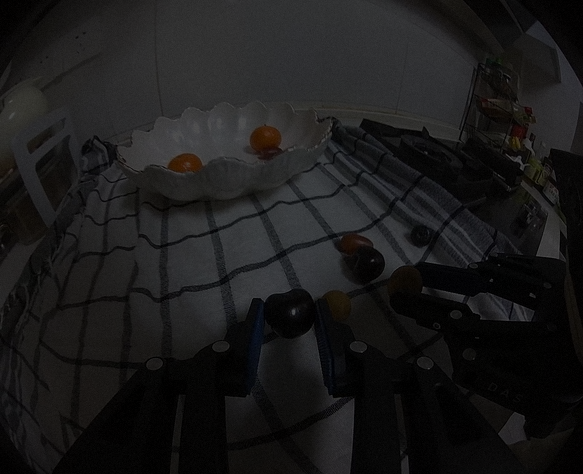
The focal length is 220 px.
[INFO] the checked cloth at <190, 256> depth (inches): 7
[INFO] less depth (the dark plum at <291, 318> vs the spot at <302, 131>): dark plum at <291, 318>
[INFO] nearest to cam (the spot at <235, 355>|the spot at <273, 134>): spot at <235, 355>
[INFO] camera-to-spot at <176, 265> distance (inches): 7
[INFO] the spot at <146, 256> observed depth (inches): 7
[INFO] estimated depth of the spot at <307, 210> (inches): 9
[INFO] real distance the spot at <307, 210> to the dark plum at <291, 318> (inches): 6
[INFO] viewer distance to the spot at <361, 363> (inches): 3
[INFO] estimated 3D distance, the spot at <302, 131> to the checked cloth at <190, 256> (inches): 10
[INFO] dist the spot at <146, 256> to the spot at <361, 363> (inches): 8
